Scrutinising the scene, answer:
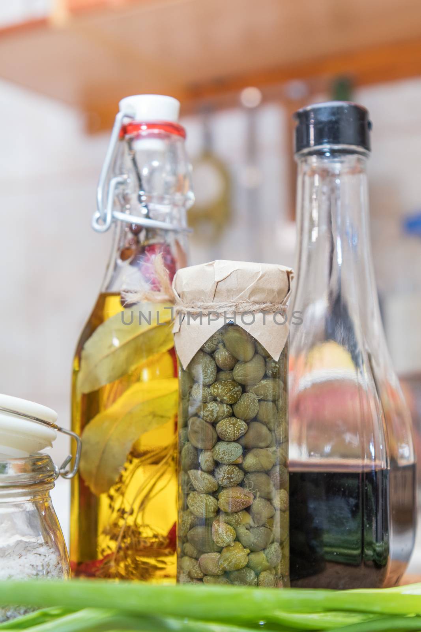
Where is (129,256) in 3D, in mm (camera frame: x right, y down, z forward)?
(-50, -36, 400)

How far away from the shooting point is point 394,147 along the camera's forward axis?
40.8 inches

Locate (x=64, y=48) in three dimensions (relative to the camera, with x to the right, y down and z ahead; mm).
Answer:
(-227, -415, 1020)

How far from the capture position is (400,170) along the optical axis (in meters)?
1.03

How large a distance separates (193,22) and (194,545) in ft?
2.63

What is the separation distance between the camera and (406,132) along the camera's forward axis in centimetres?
103

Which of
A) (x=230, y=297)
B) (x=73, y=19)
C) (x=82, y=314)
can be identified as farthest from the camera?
(x=82, y=314)

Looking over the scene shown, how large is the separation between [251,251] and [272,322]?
0.84 meters

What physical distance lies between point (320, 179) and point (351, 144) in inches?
1.1

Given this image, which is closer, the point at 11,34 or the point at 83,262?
the point at 11,34

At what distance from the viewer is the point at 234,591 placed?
208mm

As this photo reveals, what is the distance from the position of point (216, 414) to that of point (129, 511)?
106 millimetres

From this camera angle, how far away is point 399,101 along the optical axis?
3.43 feet

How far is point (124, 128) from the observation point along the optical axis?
41cm

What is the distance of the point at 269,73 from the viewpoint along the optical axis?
44.2 inches

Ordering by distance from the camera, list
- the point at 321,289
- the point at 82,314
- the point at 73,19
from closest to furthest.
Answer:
the point at 321,289 → the point at 73,19 → the point at 82,314

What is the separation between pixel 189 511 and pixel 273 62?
94cm

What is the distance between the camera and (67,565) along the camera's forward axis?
0.30 m

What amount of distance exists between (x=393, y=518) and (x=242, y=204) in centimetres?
84

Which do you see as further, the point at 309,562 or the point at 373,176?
the point at 373,176

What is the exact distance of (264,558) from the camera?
292 millimetres

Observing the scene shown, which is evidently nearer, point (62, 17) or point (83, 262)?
point (62, 17)

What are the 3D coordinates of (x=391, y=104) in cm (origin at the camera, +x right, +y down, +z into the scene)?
(29, -34, 105)
